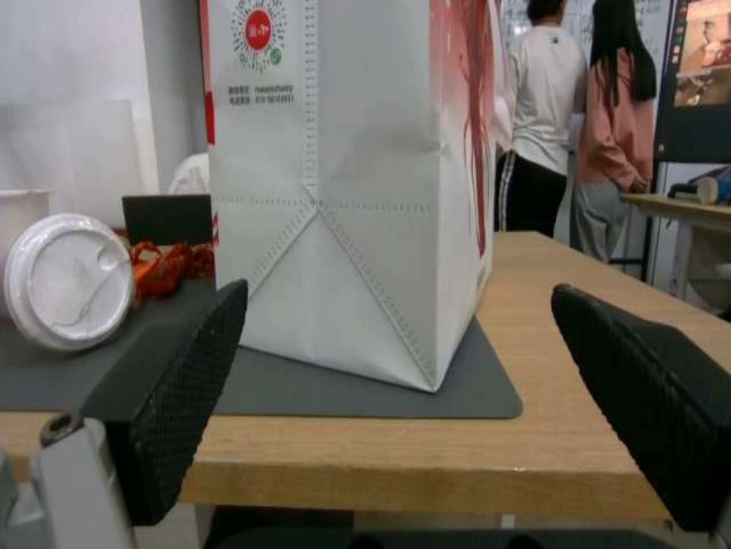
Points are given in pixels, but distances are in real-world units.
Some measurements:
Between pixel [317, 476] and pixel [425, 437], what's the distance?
Roughly 6.3 centimeters
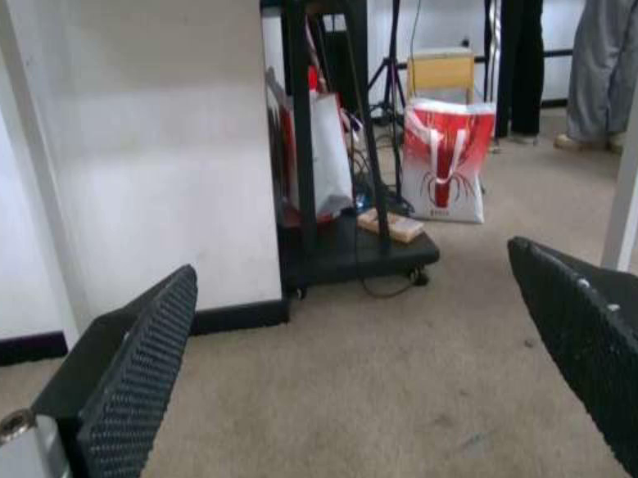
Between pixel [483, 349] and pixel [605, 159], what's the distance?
Roughly 160.8 centimeters
